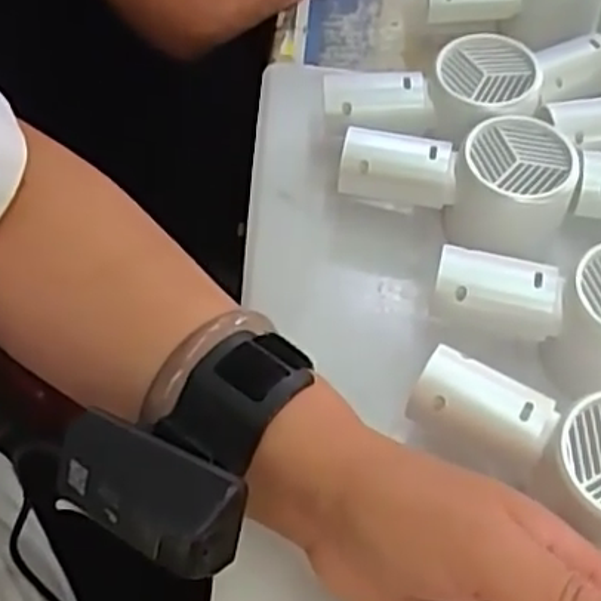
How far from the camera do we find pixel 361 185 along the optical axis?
0.417m

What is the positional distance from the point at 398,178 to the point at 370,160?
0.016 meters

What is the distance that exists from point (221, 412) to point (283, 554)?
7.6 cm

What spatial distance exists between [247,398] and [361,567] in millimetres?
69

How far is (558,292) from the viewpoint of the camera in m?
0.366

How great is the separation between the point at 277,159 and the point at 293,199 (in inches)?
0.94

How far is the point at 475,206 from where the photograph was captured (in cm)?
41.6

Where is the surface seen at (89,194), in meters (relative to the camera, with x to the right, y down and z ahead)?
(-0.087, -0.044, 0.353)

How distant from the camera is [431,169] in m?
0.409

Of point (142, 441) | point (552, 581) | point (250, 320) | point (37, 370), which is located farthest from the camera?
point (37, 370)

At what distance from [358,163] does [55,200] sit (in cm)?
14.6

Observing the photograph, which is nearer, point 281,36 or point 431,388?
point 431,388

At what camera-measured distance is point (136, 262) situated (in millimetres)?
335

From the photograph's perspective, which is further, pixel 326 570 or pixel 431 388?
pixel 431 388

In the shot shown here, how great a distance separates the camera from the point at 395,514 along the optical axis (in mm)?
268

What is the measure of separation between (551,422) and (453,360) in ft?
0.151

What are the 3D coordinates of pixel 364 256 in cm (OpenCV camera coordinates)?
(3.3, -2.3, 43.2)

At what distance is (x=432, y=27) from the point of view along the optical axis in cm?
51.1

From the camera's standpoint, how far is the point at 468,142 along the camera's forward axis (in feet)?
1.322

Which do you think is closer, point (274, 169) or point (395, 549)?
point (395, 549)

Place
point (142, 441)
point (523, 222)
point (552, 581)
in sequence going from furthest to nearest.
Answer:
point (523, 222)
point (142, 441)
point (552, 581)

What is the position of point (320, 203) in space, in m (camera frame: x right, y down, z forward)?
(0.011, -0.052, 0.448)

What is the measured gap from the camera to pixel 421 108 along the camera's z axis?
0.437 metres
